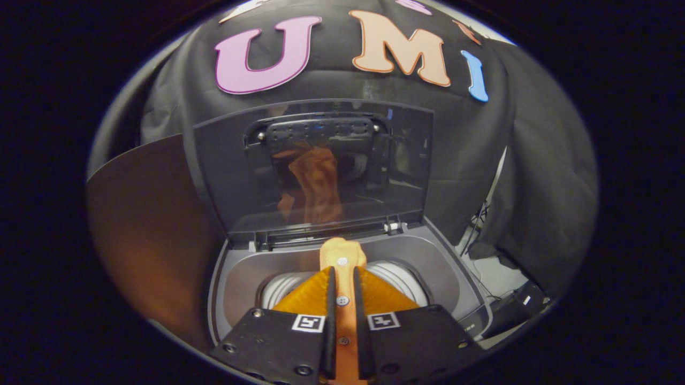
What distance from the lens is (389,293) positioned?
0.10 meters

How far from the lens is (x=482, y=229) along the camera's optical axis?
0.92 meters

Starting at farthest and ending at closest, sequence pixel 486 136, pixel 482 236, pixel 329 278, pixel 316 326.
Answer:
pixel 482 236, pixel 486 136, pixel 329 278, pixel 316 326

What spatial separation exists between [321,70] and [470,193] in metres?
0.80

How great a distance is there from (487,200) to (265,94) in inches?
47.68

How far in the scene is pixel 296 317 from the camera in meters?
0.06

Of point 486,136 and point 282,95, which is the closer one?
point 282,95

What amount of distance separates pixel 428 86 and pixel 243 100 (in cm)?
49.9

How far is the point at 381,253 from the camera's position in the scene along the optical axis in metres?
0.26

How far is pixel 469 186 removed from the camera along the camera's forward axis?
0.64m

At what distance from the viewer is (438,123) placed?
1.440 feet

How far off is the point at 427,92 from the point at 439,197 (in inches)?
17.85

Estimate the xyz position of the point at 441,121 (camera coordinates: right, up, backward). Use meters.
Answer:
(0.297, 0.278, -0.436)

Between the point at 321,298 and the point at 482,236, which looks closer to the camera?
the point at 321,298

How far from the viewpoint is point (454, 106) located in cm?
40.6

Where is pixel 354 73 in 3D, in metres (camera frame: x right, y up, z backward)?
(0.021, 0.350, -0.317)

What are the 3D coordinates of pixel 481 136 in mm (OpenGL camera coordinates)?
(535, 285, -493)

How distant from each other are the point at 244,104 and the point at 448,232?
1056 mm

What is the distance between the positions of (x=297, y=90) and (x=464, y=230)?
3.597ft

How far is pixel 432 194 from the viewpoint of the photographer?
24.15 inches

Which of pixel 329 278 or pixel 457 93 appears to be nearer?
pixel 329 278

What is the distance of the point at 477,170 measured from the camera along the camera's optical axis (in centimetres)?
59.2

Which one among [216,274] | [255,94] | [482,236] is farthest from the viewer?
[482,236]
